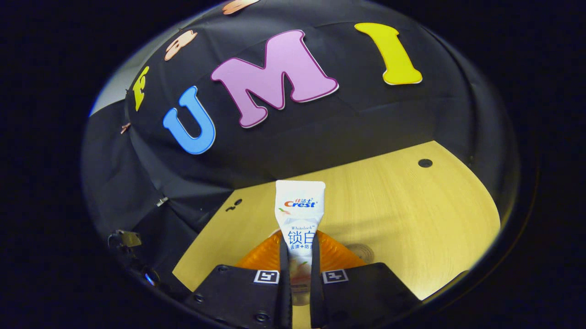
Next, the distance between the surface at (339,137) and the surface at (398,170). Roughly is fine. 24 cm
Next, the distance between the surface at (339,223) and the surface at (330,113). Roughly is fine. 37 cm
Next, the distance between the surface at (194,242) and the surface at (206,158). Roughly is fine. 47 cm
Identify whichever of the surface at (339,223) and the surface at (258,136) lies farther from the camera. the surface at (258,136)
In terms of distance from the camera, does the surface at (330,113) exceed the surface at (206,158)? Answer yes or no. no
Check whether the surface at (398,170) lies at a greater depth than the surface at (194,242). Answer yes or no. no
